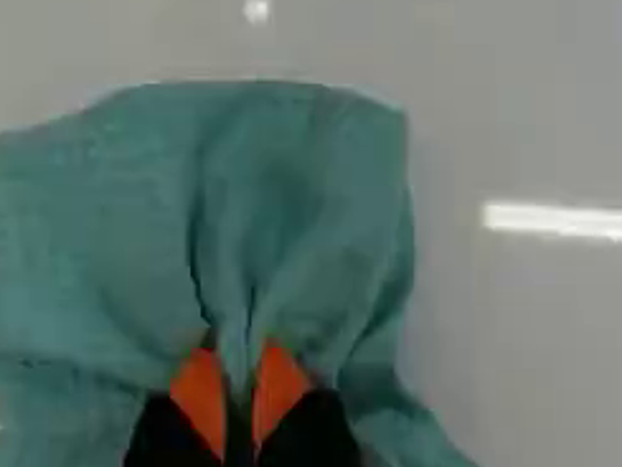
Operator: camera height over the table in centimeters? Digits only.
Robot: 21.5
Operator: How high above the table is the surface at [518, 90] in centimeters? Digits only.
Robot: 0.0
